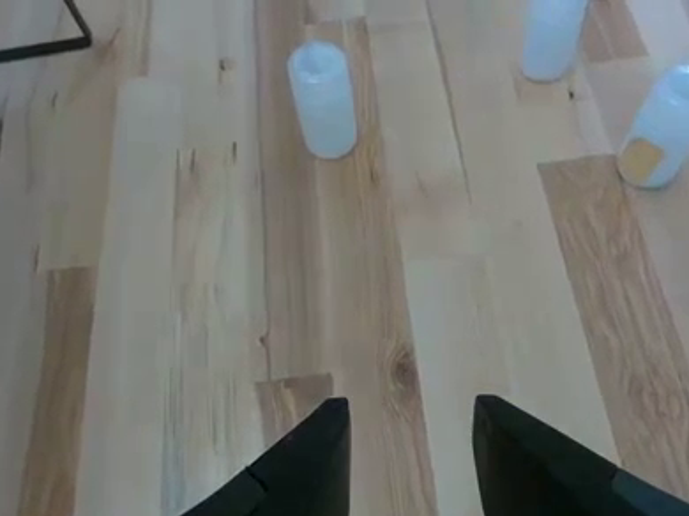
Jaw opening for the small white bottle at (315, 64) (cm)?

I'd put it at 3.2 centimetres.

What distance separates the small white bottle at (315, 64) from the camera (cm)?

Somewhere near 30.4 centimetres.

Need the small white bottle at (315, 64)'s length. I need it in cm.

around 6.6 centimetres

